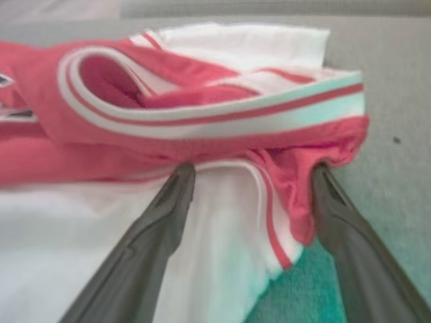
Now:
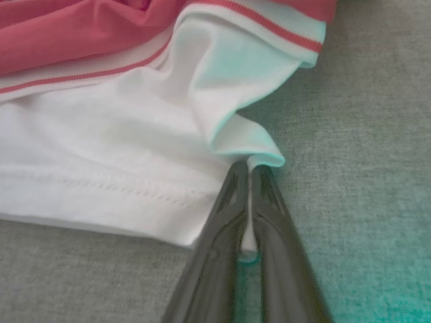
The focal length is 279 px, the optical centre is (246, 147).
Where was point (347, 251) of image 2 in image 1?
out of view
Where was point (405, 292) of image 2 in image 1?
out of view
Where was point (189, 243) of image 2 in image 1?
out of view
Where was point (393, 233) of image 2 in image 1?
out of view
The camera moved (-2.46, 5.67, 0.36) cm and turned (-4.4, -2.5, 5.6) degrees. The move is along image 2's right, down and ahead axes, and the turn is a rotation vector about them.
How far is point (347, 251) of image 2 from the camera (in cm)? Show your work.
Match in image 1: out of view, so can't triangulate
Depth by eye ≈ 7.9 cm
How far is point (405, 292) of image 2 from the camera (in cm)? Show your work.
Match in image 1: out of view, so can't triangulate
Depth by eye ≈ 7.2 cm
